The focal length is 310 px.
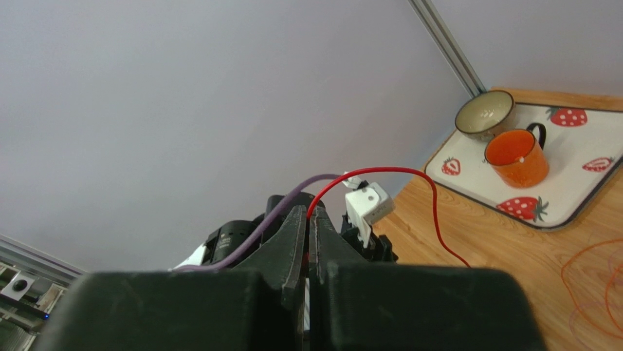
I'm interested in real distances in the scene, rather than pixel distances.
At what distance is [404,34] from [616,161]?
504 millimetres

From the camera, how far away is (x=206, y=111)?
70.2 centimetres

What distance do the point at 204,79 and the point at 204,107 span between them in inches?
2.35

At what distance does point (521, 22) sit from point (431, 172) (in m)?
0.37

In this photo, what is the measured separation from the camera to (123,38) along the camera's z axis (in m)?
0.61

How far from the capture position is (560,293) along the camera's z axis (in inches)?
18.92

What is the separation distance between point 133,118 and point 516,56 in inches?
33.58

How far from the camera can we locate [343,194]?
0.87 m

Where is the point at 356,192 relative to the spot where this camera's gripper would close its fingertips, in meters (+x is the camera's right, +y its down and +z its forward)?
(0.064, 0.006, 0.256)

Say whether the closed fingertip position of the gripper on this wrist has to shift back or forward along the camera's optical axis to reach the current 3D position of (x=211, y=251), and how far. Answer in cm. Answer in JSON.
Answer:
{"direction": "forward", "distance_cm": 26.3}

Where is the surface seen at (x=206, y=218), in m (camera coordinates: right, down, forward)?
(-0.251, 0.109, 0.781)

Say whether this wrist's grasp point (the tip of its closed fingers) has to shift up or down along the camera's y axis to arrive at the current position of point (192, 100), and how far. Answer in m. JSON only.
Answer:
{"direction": "up", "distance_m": 0.179}

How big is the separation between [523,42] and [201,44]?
2.216ft

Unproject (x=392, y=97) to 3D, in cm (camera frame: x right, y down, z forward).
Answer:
(22.6, -20.3, 83.2)

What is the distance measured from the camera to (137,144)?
680mm

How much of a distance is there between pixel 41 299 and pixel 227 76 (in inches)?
24.53

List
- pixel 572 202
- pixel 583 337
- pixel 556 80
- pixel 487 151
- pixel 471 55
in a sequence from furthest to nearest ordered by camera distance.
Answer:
pixel 471 55
pixel 556 80
pixel 487 151
pixel 572 202
pixel 583 337

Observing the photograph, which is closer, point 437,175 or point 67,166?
point 67,166

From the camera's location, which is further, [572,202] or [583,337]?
[572,202]

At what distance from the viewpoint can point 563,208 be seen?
543mm

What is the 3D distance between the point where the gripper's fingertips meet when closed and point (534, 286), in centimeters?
54.5

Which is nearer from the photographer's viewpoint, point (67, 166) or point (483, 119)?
point (67, 166)

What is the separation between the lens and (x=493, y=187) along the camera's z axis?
66.3 cm

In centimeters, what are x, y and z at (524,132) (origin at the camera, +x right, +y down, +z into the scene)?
(41.2, -7.8, 58.8)

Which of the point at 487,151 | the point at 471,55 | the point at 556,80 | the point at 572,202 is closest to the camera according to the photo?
the point at 572,202

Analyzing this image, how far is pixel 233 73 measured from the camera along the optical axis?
2.277 ft

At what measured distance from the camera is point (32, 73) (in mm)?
583
